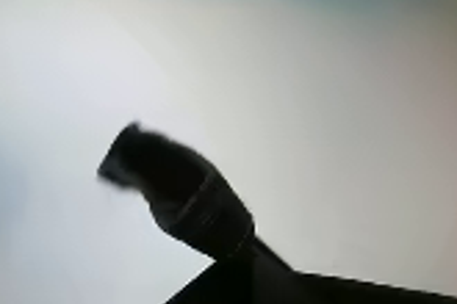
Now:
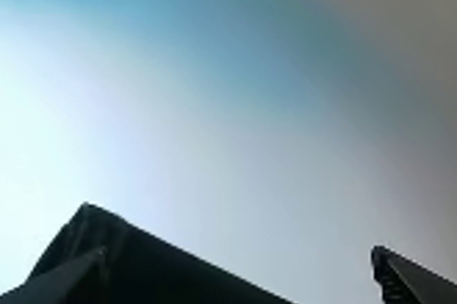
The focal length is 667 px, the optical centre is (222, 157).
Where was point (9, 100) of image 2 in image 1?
[195, 24]
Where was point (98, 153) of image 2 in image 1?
[252, 51]
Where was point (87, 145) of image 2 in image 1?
[245, 46]
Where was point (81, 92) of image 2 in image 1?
[237, 14]
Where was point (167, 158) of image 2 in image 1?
[296, 50]
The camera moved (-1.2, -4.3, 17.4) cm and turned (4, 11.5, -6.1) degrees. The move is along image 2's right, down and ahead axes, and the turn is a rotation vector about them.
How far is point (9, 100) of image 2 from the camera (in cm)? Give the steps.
In image 1: (195, 24)
Lens distortion: small
Without the rotation = (195, 24) rotated by (-4, -11.5, 6.1) degrees = (72, 60)
Shift in x = 72 - 9 = 63 px
Pixels from centre = 72 - 222 = -150 px
Depth = (focal length * move right - pixels from centre * move ahead) / shift = (667 * (-1.2) - (-150) * 17.4) / 63 = (-800.4 - (-2610)) / 63 = 1809.6 / 63 = 28.7 cm
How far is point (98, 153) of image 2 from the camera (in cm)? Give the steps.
In image 1: (252, 51)
Lens distortion: small
Without the rotation = (252, 51) rotated by (-4, -11.5, 6.1) degrees = (126, 94)
Shift in y = 94 - 153 = -59 px
Pixels from centre = 94 - 157 = -63 px
Depth = (focal length * move down - pixels from centre * move ahead) / shift = (667 * (-4.3) - (-63) * 17.4) / (-59) = (-2868.1 - (-1096.2)) / (-59) = -1771.9 / (-59) = 30.0 cm
